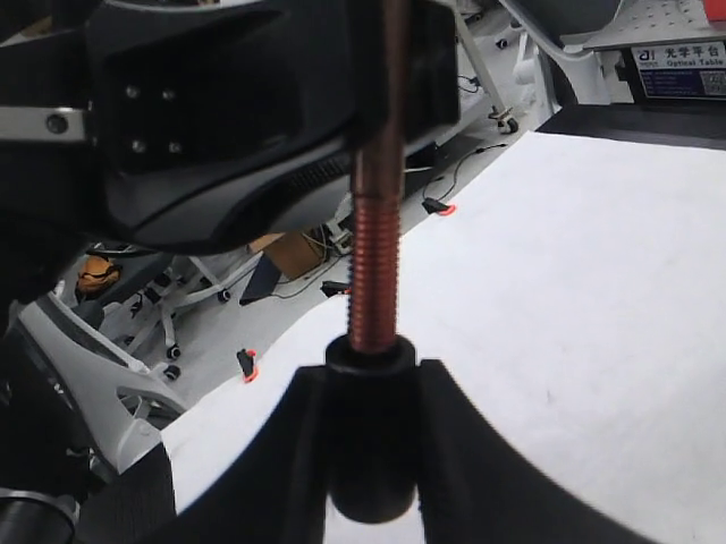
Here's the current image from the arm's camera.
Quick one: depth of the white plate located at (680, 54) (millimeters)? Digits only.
648
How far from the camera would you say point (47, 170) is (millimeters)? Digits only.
135
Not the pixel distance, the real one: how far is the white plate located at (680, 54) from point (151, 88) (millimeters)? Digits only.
695
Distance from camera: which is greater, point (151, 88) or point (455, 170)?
point (455, 170)
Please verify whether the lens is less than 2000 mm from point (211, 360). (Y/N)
N.
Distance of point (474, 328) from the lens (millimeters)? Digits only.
500
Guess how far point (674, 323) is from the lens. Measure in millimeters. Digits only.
394
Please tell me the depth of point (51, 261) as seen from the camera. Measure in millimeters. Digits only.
156
